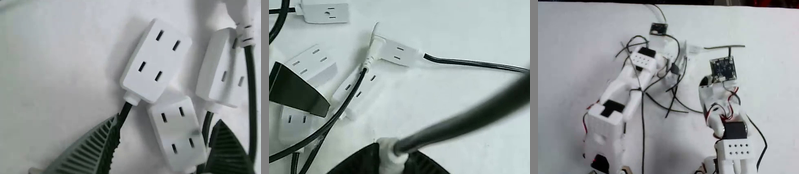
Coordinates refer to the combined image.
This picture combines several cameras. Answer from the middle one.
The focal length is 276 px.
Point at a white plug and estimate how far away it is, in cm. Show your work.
Position in the image: (386, 171)
Endpoints: (380, 163), (405, 163)
Size in pixels = 405 - 380 = 25 px
Real size ~ 1.1 cm
Depth = focal length * real size / size in pixels = 276 * 1.1 / 25 = 12.1 cm
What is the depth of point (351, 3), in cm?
33.1
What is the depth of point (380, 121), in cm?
26.1
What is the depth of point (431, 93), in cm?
28.3
